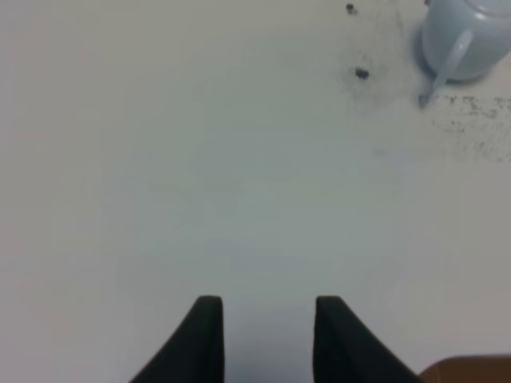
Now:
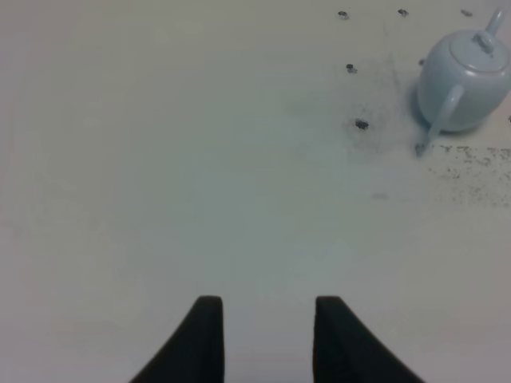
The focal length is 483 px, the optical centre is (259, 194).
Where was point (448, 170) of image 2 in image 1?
[452, 123]
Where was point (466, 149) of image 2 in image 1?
[472, 100]
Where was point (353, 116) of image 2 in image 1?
[353, 64]
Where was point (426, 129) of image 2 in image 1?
[431, 79]
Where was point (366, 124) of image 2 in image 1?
[366, 73]
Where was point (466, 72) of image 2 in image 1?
[476, 15]
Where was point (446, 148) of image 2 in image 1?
[451, 99]
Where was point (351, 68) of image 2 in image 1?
[351, 8]
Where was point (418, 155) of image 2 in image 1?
[422, 107]
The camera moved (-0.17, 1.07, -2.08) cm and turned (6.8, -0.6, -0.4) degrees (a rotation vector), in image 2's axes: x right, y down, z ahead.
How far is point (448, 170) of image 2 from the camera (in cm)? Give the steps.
Match in image 1: (452, 123)
Lens distortion: small
Corrected for the turn = (452, 123) rotated by (-6.8, 0.6, 0.4) degrees = (456, 182)
Parallax in y = 182 - 170 = 12 px
Pixels from centre = 182 - 194 = -12 px
Depth = (focal length · move down - pixels from centre · move ahead) / parallax = (483 · 1.07 - (-12) · (-2.08)) / 12 = (516.81 - 24.96) / 12 = 491.85 / 12 = 41.0 cm
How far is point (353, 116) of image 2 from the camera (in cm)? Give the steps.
Match in image 1: (353, 64)
Lens distortion: small
Corrected for the turn = (353, 64) rotated by (-6.8, 0.6, 0.4) degrees = (357, 124)
Parallax in y = 124 - 116 = 8 px, too small to triangulate
Estimated depth ≈ 43.4 cm
